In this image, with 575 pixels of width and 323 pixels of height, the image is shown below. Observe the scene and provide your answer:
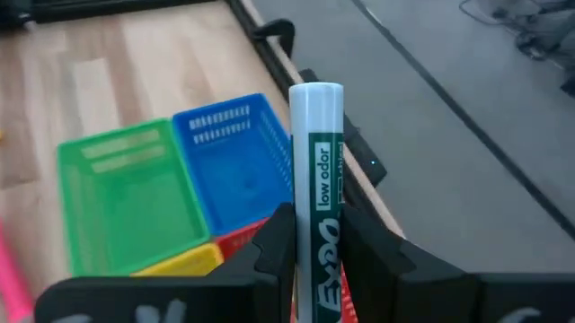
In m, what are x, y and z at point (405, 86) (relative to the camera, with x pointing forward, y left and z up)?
(1.794, -0.728, 0.470)

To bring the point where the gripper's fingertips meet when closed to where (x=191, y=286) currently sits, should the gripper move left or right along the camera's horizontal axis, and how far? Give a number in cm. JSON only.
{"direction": "left", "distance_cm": 2.2}

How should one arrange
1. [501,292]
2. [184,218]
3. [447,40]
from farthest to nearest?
[447,40]
[184,218]
[501,292]

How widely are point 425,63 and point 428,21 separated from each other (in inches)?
20.24

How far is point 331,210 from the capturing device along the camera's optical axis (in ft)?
0.302

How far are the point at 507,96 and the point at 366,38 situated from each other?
99.0 cm

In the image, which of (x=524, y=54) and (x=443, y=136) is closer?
(x=443, y=136)

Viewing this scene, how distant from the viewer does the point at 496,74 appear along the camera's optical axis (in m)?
1.986

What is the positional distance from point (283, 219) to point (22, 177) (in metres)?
0.382

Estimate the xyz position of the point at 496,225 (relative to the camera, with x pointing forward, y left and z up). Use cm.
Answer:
(136.8, -98.8, -29.9)

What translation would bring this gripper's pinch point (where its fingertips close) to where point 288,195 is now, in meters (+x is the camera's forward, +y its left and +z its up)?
(0.249, 0.009, -0.021)

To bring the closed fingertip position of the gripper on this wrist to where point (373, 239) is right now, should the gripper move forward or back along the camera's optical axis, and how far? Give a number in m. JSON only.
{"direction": "back", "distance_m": 0.033}

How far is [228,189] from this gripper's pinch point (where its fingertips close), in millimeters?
257

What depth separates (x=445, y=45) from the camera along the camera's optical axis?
2083 mm

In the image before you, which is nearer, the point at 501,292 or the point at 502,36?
the point at 501,292

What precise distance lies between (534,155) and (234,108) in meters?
1.930

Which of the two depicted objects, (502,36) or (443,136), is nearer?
(443,136)

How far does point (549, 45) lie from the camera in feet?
7.069

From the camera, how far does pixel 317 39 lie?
1.926 metres

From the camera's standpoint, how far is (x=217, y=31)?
1.642 ft

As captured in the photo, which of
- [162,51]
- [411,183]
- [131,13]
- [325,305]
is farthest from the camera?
[411,183]

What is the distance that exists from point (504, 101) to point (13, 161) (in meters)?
2.304

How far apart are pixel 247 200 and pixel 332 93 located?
0.901 ft

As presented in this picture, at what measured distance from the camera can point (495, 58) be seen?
6.829 feet

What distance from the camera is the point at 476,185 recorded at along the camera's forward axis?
4.834 feet

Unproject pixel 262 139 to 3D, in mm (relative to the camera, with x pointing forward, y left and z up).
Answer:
(390, 33, 31)

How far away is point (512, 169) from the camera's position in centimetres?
155.9
